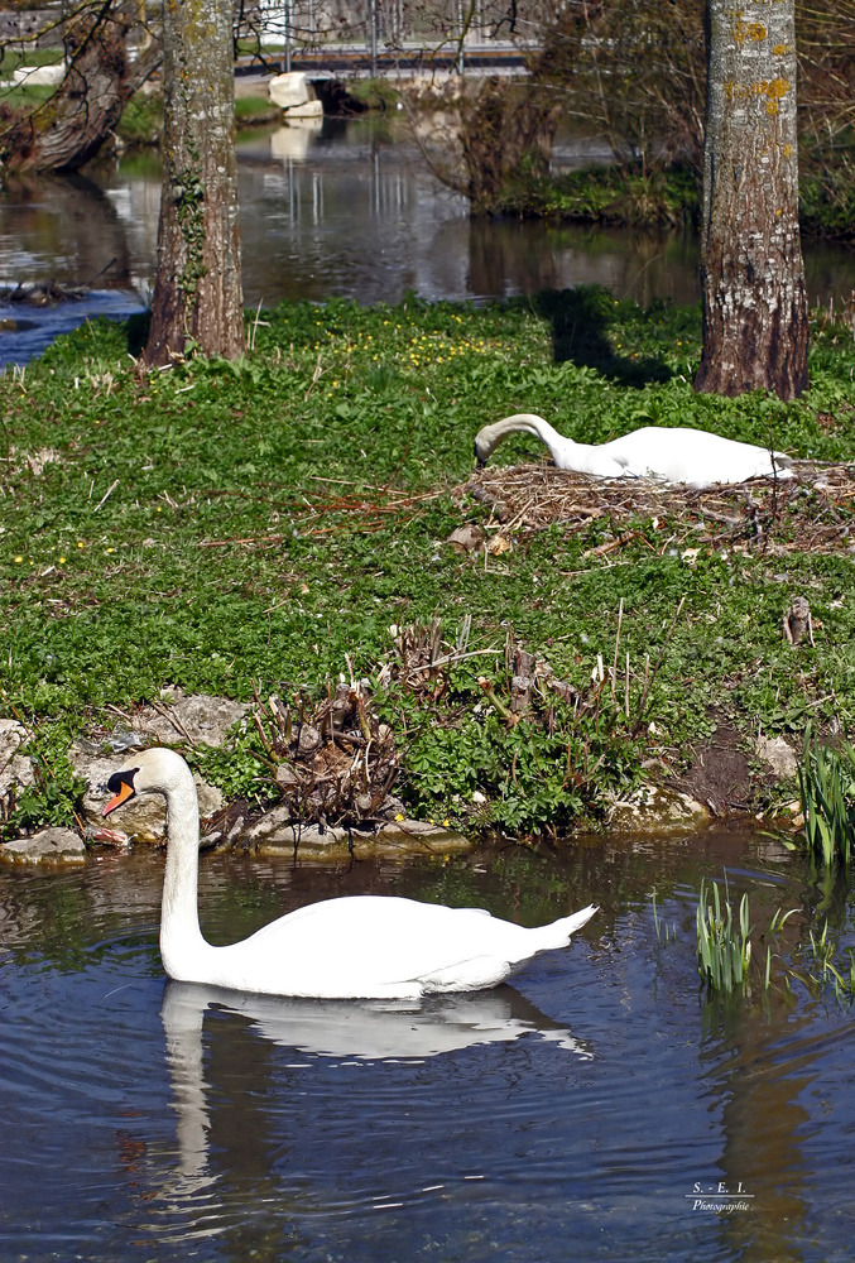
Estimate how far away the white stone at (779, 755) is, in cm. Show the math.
Opposite edges: (759, 737), (795, 776)
Physical size ≈ 30.4 cm
Size in pixels = √((795 − 759)² + (776 − 737)²) = 53 px
Focal length ≈ 2910 px
Distance = focal length × physical size ÷ size in pixels = 2910 × 30.4 ÷ 53 = 1669.1 cm
